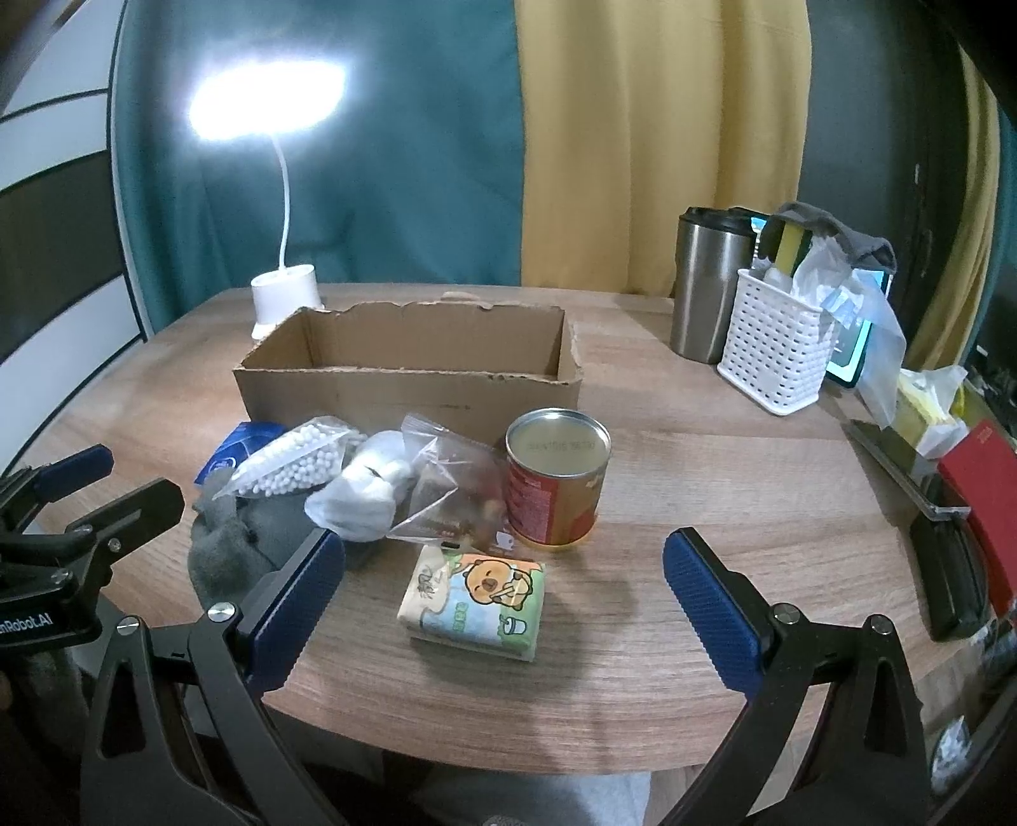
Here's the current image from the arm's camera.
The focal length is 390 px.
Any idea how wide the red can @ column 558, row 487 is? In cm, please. about 5.1 cm
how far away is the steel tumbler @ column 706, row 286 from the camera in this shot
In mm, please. about 348 mm
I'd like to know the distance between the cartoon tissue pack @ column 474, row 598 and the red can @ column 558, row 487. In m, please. about 0.067 m
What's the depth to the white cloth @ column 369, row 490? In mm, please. about 209 mm
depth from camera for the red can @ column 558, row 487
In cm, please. about 18.6 cm
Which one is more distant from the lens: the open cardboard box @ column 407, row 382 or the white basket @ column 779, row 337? the white basket
